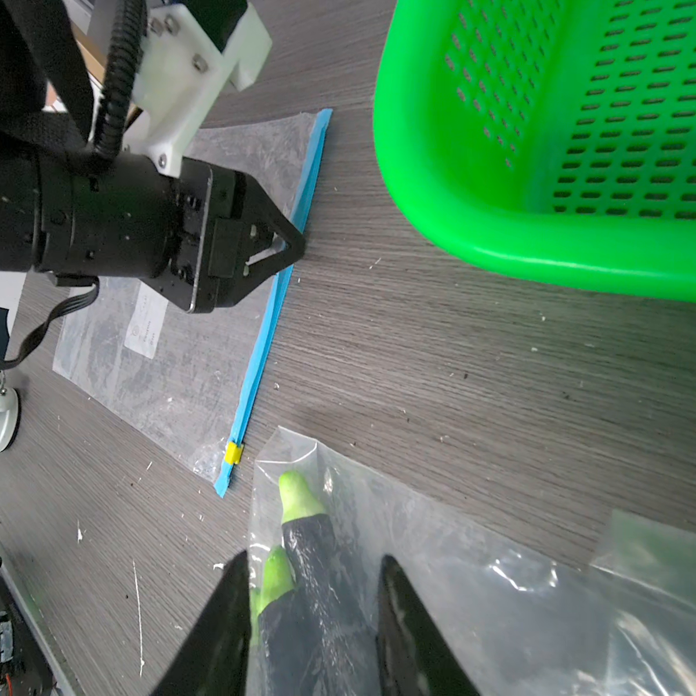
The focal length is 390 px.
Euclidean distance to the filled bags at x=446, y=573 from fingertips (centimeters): 12.1
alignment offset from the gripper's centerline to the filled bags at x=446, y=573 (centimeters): right: 6.0; down: 8.5
